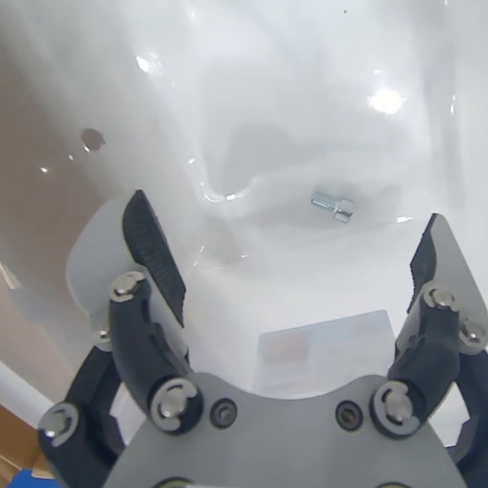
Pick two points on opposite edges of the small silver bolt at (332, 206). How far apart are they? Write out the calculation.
Physical size ≈ 2.4 cm
Endpoints: (311, 200), (352, 213)
Size in the image = √((352 − 311)² + (213 − 200)²) = 43 px
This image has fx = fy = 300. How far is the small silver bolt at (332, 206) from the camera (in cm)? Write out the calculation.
Depth = focal length × physical size / size in the image = 300 × 2.4 / 43 = 16.7 cm
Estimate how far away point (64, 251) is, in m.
0.197
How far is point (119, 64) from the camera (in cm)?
13.3
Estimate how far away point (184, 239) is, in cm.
18.3
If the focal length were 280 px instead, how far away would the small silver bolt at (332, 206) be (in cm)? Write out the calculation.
Depth = focal length × physical size / size in the image = 280 × 2.4 / 43 = 15.6 cm
